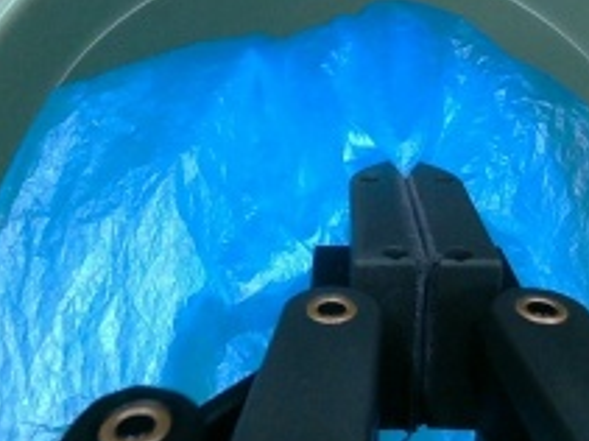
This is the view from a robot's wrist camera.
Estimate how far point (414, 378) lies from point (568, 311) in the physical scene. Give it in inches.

0.9

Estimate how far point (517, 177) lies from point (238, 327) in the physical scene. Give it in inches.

3.1

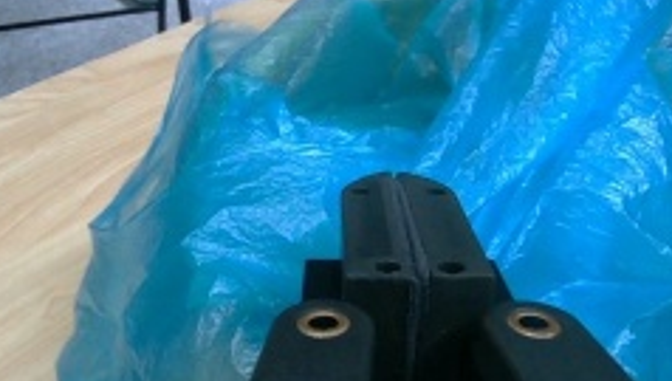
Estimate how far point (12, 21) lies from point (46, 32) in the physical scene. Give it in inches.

3.4

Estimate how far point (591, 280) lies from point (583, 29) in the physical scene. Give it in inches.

2.3

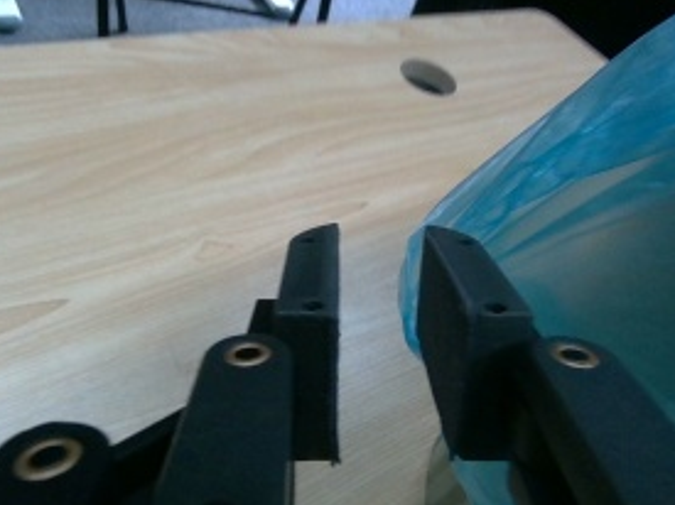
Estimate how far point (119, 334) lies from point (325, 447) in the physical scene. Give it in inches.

7.1

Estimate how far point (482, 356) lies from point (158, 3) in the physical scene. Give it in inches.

66.6

